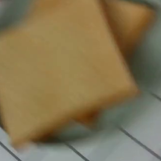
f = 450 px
### From where this photo was taken, how far away is the spot at (86, 117)?
388 mm

### Tell me the distance between the spot at (109, 10) and the toast at (57, 59).
62 mm

### Could you work out the distance between the spot at (40, 66) and the spot at (159, 50)?
103 mm

### Would the toast at (57, 59) be more than 200 mm from the camera in this shot?
Yes

### Check whether the distance from the camera to the spot at (159, 50) is below 230 mm.
No

### Find the distance between the spot at (109, 10) and the camera.
399 mm

### Tell me if the spot at (107, 91) is nearer to the camera than 220 mm.
No

